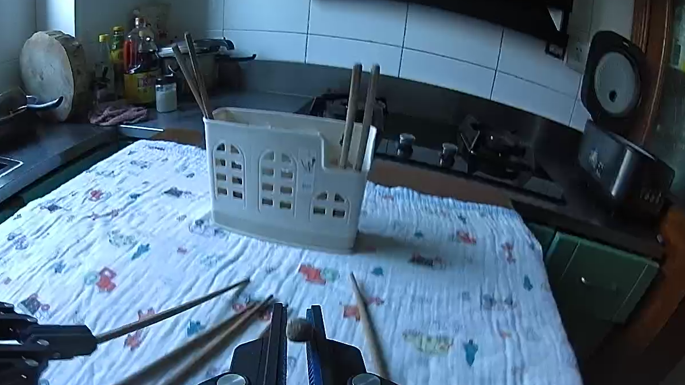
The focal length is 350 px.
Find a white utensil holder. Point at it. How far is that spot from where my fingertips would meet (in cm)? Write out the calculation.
Where the fingertips would meet: pixel (294, 324), depth ~ 12.9 cm
White utensil holder: pixel (278, 185), depth ~ 39.5 cm
Ahead = object depth - fingertip depth = 39.5 - 12.9 = 26.6 cm
Right of the fingertips ~ -1.5 cm
Down from the fingertips ~ -8.4 cm
Distance = sqrt(ahead**2 + right**2 + down**2) = sqrt(26.6**2 + (-1.5)**2 + (-8.4)**2) = 27.9 cm
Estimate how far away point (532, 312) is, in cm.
34.5
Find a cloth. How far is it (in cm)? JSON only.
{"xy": [125, 241], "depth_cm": 41.0}
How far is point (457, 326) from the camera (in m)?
0.324
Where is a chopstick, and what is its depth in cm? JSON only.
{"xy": [198, 301], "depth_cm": 33.4}
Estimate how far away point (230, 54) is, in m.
1.117
